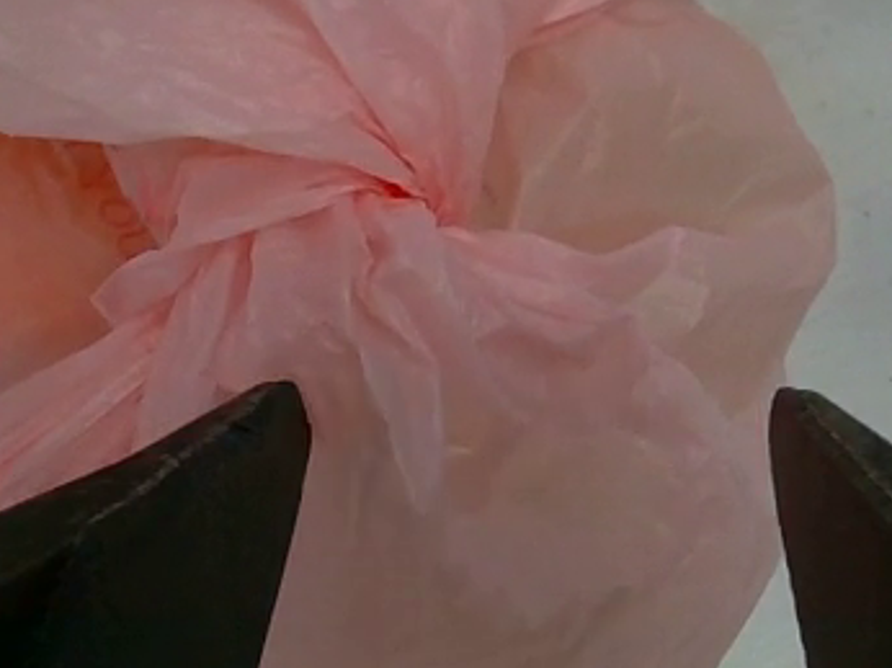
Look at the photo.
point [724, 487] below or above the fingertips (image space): below
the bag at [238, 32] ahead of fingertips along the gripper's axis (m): 0.034
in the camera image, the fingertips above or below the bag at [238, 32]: below
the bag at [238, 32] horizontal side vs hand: left
